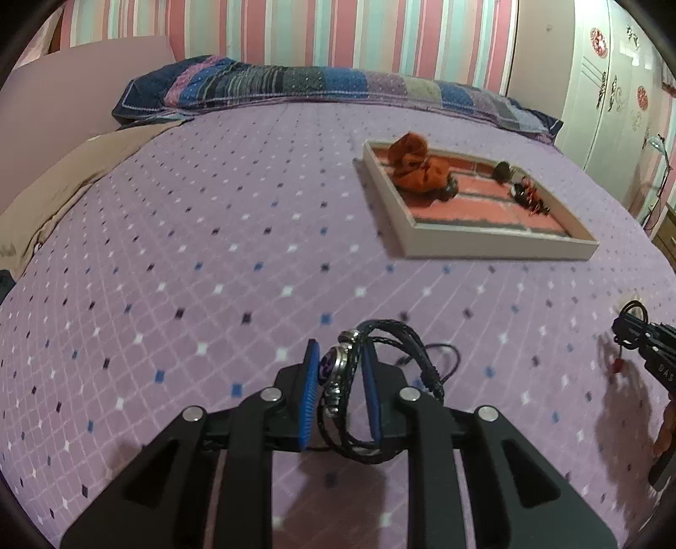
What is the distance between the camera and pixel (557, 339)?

In this image, the depth of pixel (557, 339) is roughly 16.4 cm.

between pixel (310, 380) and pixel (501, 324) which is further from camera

Of pixel (310, 380) and pixel (501, 324), the more distant from the viewpoint is pixel (501, 324).

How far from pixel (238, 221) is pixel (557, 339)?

Taking depth into account, pixel (557, 339) and pixel (238, 221) are 32.8 cm apart.

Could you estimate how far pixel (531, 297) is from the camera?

In camera coordinates, pixel (531, 297) has a depth of 19.9 cm.

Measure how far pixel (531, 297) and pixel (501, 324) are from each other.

A string stretched from pixel (531, 297) to pixel (501, 324) would measure 6.3 cm.

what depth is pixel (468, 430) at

Pixel (468, 430) is at a depth of 6.1 cm.

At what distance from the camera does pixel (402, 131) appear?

In this image, the depth of pixel (402, 131) is roughly 54.5 cm.

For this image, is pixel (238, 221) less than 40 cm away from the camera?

Yes

